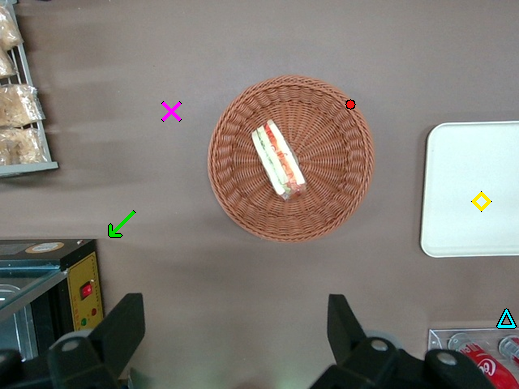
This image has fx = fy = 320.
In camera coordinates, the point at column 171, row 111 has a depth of 23 inches.
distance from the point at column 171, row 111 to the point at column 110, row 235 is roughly 11 inches
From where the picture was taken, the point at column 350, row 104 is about 21 inches away.
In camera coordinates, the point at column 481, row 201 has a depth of 24 inches.
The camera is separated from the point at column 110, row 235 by 25 inches.
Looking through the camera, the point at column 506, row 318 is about 26 inches away.
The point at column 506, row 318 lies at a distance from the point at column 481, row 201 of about 11 inches.
